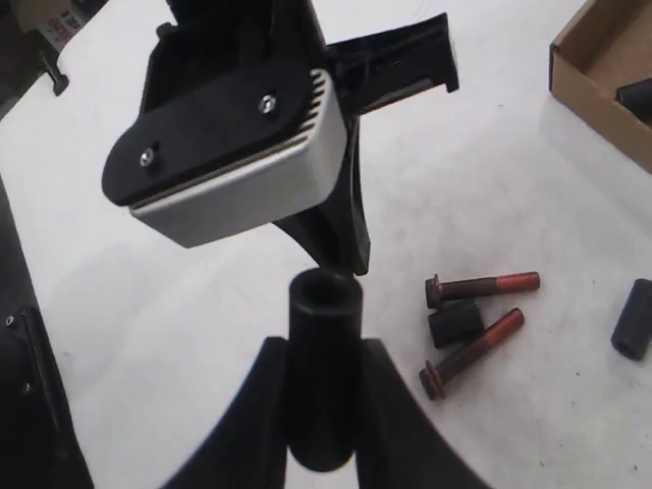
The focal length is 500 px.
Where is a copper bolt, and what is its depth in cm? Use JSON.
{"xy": [435, 377], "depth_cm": 29.7}
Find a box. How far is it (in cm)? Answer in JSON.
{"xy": [601, 53], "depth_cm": 34.7}
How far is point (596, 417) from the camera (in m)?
0.27
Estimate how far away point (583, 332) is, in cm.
28.9
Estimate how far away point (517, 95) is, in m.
0.37
